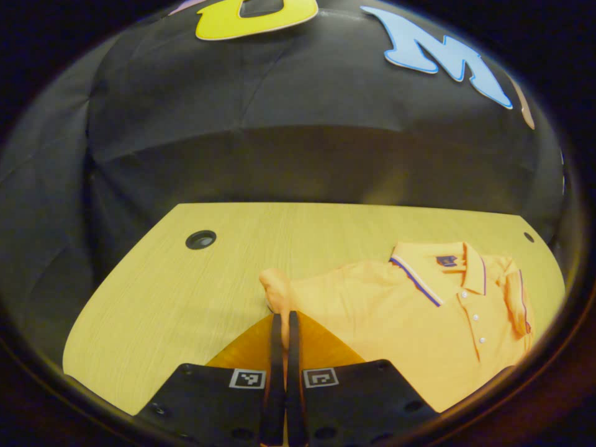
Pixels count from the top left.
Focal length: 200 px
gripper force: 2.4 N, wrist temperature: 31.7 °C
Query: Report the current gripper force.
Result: The gripper force is 2.4 N.
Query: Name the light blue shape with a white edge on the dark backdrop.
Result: A letter M
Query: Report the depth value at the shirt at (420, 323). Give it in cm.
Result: 16.2
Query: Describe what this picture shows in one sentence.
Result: A robot gripper reaches over a light wooden table where an orange polo shirt is lying, with a black cloth backdrop and large colorful letters behind it.
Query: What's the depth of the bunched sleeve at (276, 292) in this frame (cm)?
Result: 15.0
